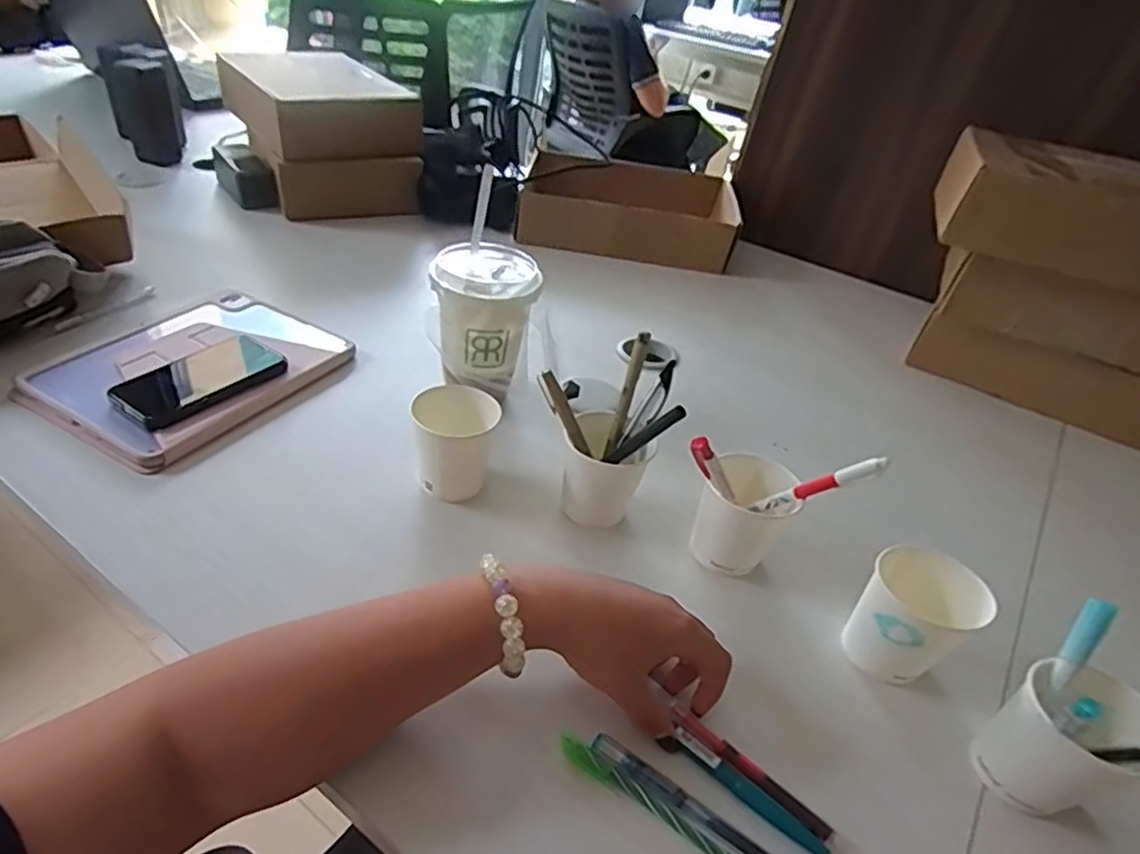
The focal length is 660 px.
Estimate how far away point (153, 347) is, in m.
0.612
